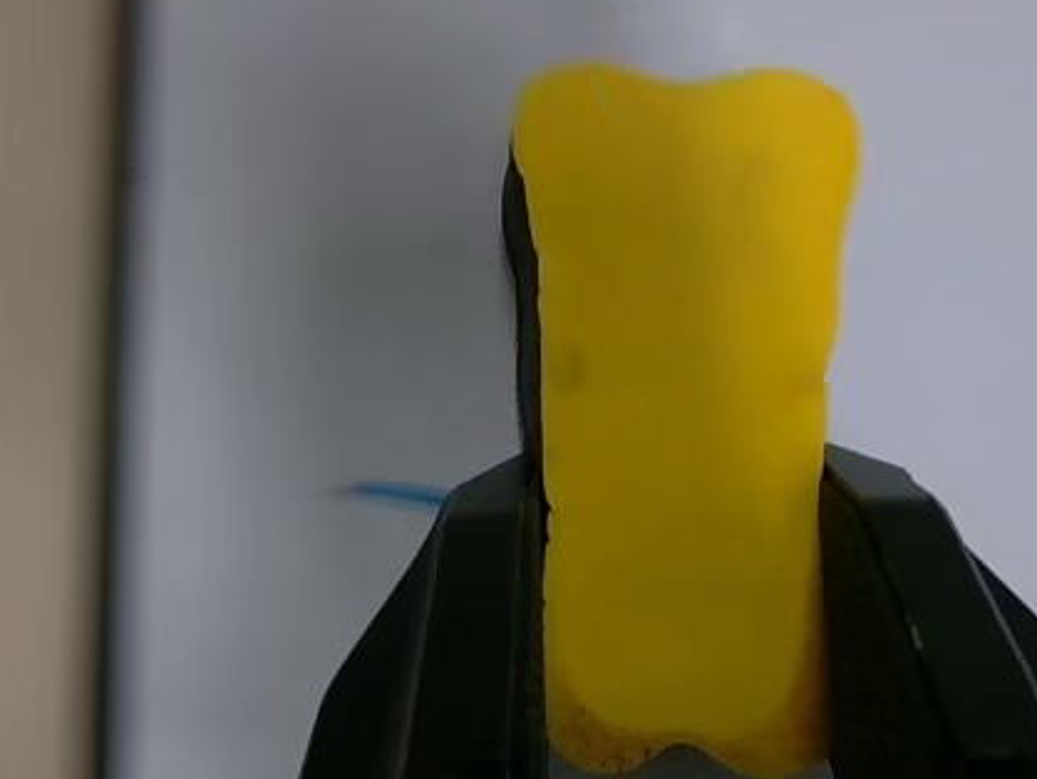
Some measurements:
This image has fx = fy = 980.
### How broad is the eraser at (685, 475)? Tell me briefly.
Best guess: 0.028 meters.

### please estimate depth for the eraser at (685, 475)
Tell me briefly.
About 0.086 meters.

### distance from camera to the short blue stroke at (395, 489)? Tell me briefly.
It's roughly 0.108 meters from the lens.

### Actual length of the eraser at (685, 475), please. Tell me briefly.
It comes to about 0.061 meters.

